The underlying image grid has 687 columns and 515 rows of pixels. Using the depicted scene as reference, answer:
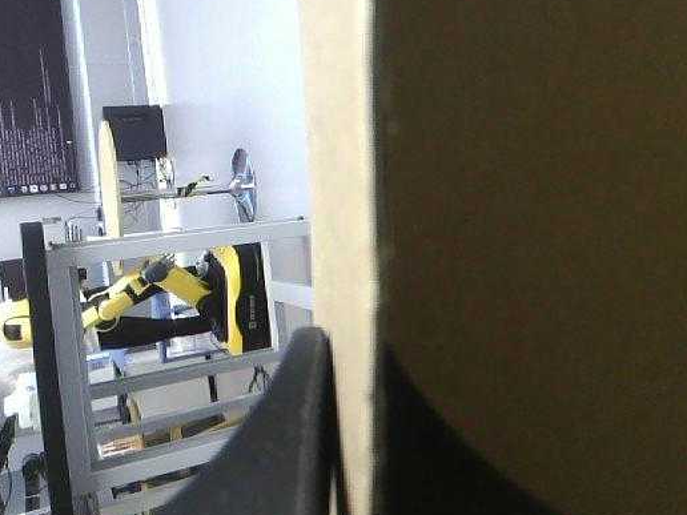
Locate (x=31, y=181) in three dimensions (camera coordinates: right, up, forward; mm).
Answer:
(-2364, 577, 4950)

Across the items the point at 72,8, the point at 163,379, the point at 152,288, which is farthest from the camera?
the point at 72,8

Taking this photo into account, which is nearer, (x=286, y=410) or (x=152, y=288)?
(x=286, y=410)

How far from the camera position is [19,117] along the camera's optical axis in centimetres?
483.1

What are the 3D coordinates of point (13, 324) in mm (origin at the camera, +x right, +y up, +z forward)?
(-1443, -289, 2916)

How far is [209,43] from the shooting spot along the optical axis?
3711 millimetres

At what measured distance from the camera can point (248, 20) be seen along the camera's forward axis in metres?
3.10

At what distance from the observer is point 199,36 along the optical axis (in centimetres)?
389.2

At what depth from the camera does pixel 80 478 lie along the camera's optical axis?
1.61 metres

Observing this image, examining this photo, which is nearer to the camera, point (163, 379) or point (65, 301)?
point (65, 301)

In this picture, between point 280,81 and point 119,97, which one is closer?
point 280,81

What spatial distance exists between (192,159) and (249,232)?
259.7cm

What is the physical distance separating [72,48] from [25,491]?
3797 millimetres

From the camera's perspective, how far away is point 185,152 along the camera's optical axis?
4.49m

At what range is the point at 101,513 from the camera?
172.9 cm

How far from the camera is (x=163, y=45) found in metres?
4.79

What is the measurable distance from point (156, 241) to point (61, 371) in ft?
1.30

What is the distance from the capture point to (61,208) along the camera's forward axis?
5.06m

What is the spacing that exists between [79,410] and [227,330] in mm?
1739

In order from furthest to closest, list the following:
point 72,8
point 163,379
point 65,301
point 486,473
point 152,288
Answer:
point 72,8, point 152,288, point 163,379, point 65,301, point 486,473

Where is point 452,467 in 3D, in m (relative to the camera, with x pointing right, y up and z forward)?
(0.012, -0.023, 0.076)

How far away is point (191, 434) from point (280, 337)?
525 mm

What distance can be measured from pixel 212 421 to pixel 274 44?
1.63 m
